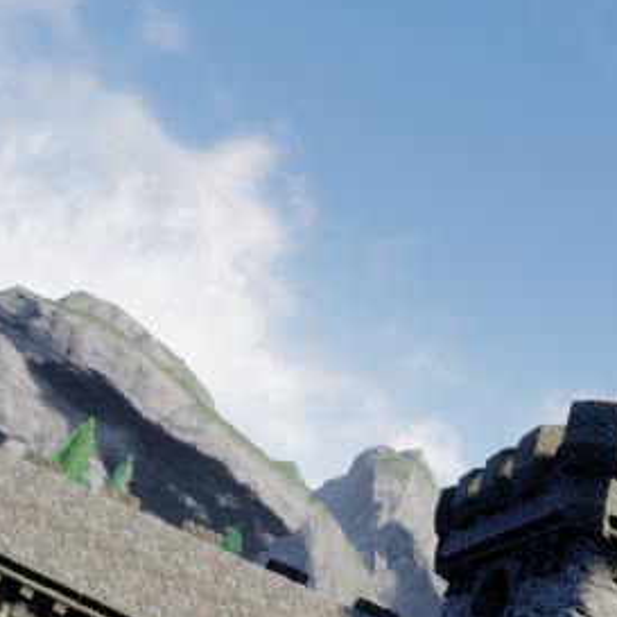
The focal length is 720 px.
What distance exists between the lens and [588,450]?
1869cm

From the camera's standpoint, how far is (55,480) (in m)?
19.0

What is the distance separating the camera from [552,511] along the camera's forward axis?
19.2 meters

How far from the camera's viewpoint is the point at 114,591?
1800 cm

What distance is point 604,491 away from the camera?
1818cm

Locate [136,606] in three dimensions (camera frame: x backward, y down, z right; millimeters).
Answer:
(-17940, 7841, -4549)

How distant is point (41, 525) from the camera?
18.4 m

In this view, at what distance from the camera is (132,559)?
18.4 meters

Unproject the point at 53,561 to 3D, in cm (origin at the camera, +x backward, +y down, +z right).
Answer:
(-1805, 683, -689)

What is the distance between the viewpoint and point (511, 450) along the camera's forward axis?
77.2 feet

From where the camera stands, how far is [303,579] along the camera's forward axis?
75.7 feet

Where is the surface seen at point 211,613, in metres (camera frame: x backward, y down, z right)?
(-18.20, 7.97, -2.62)
